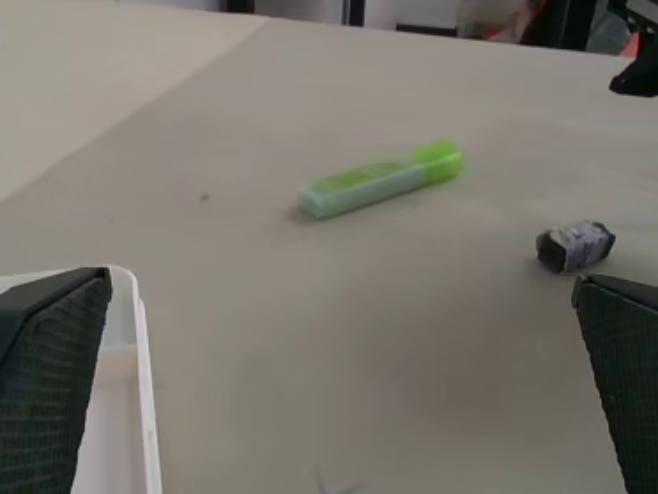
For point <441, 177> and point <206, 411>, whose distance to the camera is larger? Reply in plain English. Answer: Between point <206, 411> and point <441, 177>, the one that lies farther from the camera is point <441, 177>.
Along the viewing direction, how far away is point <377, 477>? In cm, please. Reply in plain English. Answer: Point <377, 477> appears at a camera distance of 23.9 cm.
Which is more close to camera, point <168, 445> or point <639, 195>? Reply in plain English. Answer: In the comparison between point <168, 445> and point <639, 195>, the closer to the camera is point <168, 445>.
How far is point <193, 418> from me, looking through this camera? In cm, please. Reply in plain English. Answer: Seen from the camera, point <193, 418> lies at a depth of 25.7 cm.
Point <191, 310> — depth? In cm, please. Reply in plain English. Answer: Seen from the camera, point <191, 310> lies at a depth of 31.8 cm.
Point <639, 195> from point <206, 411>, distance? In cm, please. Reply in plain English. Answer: From point <639, 195> to point <206, 411> it is 32.0 cm.
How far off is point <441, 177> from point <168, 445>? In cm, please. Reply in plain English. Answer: Measured point to point, point <168, 445> and point <441, 177> are 26.2 cm apart.
